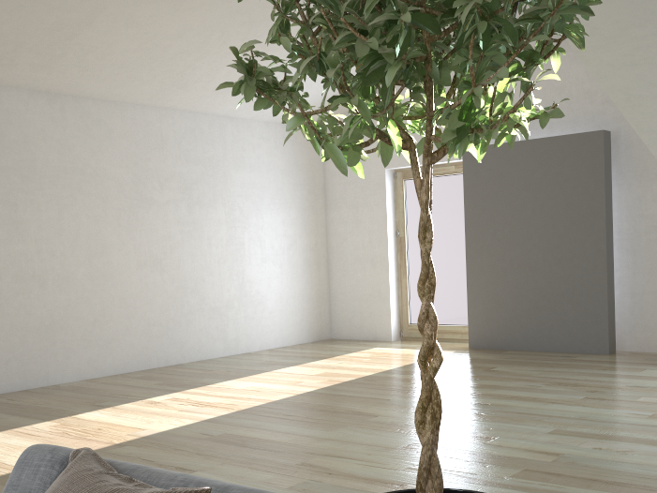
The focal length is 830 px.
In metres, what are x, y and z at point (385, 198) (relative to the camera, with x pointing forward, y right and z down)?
(10.42, 0.71, -0.60)

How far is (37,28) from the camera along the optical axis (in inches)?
275

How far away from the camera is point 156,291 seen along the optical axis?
29.0 feet

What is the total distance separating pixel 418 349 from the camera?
946 cm

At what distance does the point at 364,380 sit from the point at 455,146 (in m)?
5.78

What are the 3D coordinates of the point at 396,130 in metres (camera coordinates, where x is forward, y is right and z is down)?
(1.68, 0.14, -0.23)

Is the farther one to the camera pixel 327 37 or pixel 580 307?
pixel 580 307

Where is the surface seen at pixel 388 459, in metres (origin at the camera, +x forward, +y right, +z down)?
(4.48, 0.33, 1.16)

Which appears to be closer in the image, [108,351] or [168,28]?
[168,28]

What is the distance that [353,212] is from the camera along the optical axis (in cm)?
1074

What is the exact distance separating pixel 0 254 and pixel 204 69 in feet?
8.96

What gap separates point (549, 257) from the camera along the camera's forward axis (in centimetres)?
871

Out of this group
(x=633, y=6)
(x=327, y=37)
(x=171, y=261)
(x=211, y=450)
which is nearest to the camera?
(x=327, y=37)

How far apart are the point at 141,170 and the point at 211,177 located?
3.17ft

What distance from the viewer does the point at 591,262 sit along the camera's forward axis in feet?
27.6

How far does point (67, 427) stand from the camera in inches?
226

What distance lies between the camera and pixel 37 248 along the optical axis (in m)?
7.77

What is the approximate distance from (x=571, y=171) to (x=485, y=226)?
1.12 m

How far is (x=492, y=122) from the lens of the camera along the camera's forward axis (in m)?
1.73

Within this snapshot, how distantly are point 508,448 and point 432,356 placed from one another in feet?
10.0

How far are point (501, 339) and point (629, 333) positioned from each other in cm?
132

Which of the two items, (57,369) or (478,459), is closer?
(478,459)

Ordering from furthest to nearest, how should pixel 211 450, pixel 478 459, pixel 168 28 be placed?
pixel 168 28, pixel 211 450, pixel 478 459
